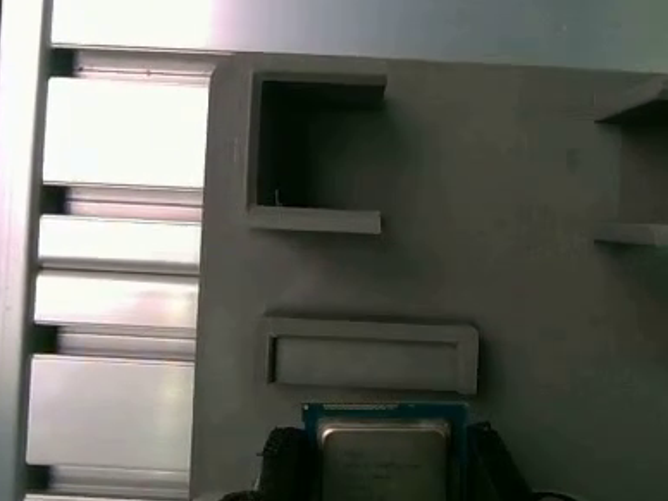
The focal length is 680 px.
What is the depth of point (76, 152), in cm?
19.6
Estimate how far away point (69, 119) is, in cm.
19.7
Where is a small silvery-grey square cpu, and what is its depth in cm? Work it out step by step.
Location: (386, 469)
Opposite edges: (321, 491), (446, 491)
Span in pixels = 446 − 321 = 125 px
Actual span ≈ 2.7 cm
Distance = focal length × actual span ÷ span in pixels = 680 × 2.7 ÷ 125 = 14.7 cm
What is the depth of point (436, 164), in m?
0.190
